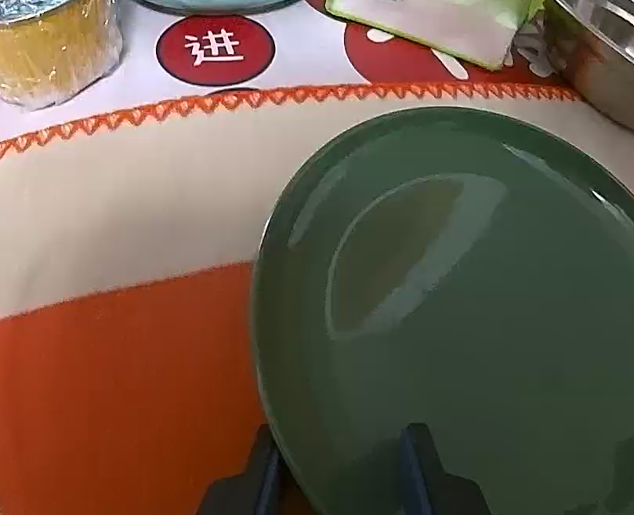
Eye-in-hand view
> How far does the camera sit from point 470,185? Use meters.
0.171 meters
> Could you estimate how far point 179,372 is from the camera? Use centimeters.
13.2 centimeters
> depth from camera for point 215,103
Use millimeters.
190 millimeters
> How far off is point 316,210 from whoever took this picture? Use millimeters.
149 millimeters
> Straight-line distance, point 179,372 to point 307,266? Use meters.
0.049 meters
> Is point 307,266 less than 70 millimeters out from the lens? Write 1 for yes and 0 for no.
0
